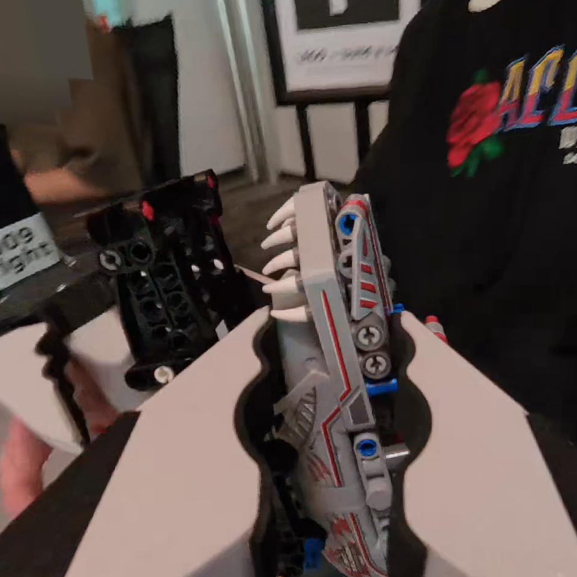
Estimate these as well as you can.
I'm checking: pixel (x=37, y=329) further than 30 centimetres from the camera?
No

need distance pixel (x=246, y=118) to pixel (x=84, y=280)
401.9 centimetres

From this vantage point, how far off is pixel (x=112, y=97)?
109.3 centimetres

How far off is pixel (x=215, y=130) from pixel (x=279, y=484)?
432.0 centimetres

how far past pixel (x=314, y=415) is pixel (x=215, y=130), depth-wise
410.3 centimetres

